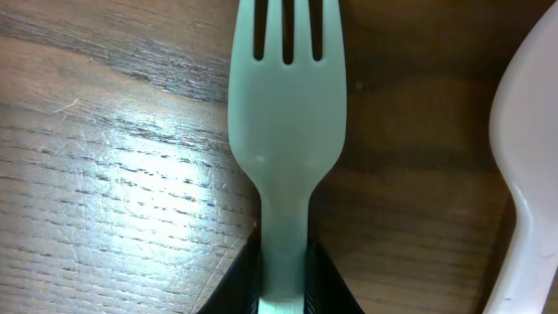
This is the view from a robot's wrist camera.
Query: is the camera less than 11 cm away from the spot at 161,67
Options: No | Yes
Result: Yes
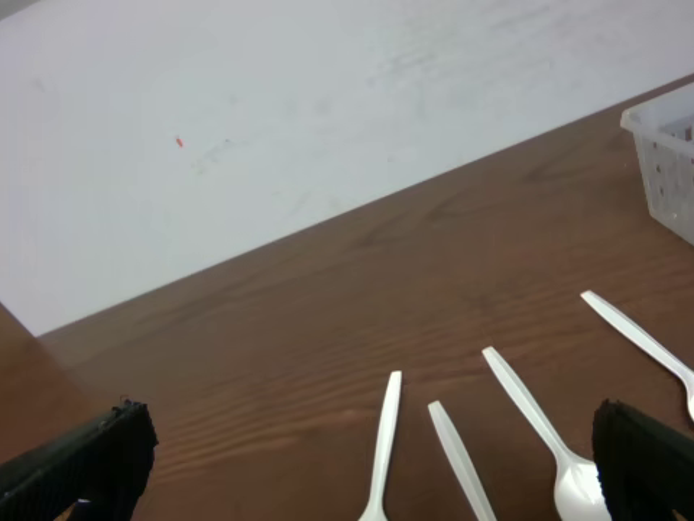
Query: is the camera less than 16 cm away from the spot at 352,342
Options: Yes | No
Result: No
